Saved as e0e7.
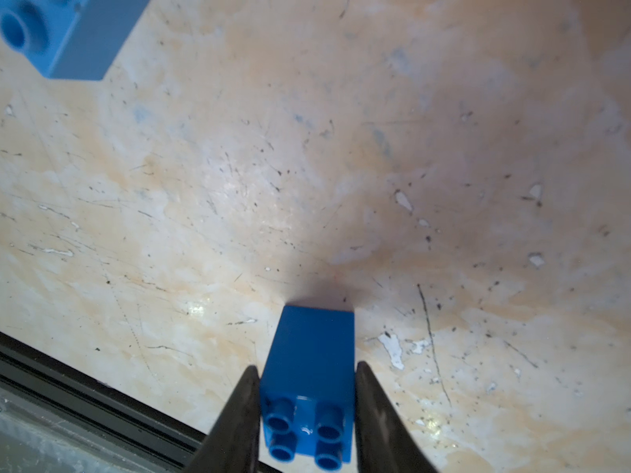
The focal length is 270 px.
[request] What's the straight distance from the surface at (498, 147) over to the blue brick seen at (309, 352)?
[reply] 8.9 cm
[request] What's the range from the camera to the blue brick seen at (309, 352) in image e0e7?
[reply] 9.9 cm
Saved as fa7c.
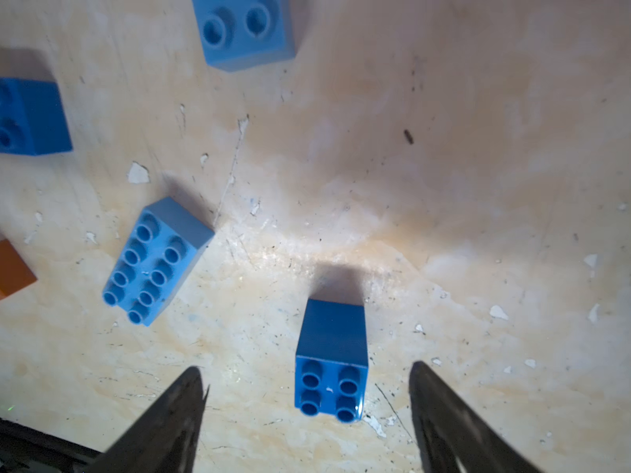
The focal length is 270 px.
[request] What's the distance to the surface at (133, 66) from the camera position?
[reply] 11.8 cm
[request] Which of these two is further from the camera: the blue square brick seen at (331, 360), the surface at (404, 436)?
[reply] The surface at (404, 436)
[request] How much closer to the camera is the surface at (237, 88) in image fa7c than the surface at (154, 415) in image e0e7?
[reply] 6.7 cm
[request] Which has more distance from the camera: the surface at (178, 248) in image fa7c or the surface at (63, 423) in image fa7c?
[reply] The surface at (63, 423) in image fa7c
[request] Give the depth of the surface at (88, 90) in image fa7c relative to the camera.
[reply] 12.4 cm
